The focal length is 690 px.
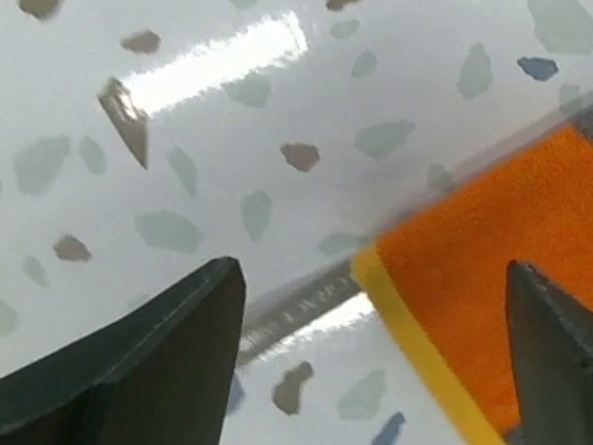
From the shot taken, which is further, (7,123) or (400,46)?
(7,123)

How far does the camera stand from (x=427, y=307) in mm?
201

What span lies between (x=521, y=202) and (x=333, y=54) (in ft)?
0.22

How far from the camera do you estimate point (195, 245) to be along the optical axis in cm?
22.0

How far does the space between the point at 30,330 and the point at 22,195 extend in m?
0.04

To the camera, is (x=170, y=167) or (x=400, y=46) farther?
(x=170, y=167)

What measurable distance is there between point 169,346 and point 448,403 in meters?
0.13

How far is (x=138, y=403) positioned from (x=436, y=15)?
135 millimetres

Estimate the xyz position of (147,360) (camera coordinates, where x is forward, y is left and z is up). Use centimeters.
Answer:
(10.0, 2.0, -1.8)

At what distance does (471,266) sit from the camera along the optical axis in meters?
0.20

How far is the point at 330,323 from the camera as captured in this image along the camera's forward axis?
0.22 m

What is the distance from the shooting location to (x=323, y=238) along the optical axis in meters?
0.21

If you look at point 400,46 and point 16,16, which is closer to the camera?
point 400,46

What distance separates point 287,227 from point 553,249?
79mm

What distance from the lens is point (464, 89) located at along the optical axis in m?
0.19

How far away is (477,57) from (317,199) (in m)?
0.06

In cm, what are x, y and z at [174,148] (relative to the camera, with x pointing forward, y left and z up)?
(21.3, 3.6, 2.3)

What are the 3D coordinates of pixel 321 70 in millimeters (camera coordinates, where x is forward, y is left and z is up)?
(198, -7, 44)

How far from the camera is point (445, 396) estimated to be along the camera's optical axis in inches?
8.29

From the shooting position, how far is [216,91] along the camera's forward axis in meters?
0.21

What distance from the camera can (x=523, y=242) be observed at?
0.19m
